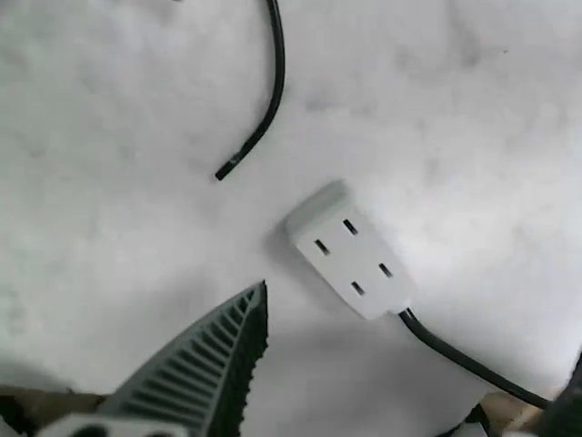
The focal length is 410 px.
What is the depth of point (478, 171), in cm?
15.0
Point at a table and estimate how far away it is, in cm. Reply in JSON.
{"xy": [473, 109], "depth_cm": 14.1}
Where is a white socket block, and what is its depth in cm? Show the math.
Position in the image: (350, 250)
Edge pixels: (323, 278), (380, 236)
Size in the image = √((380 - 323)² + (278 - 236)²) = 71 px
Actual size ≈ 2.8 cm
Depth = focal length · actual size / size in the image = 410 · 2.8 / 71 = 16.2 cm
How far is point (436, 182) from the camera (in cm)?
15.2
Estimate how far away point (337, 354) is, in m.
0.185
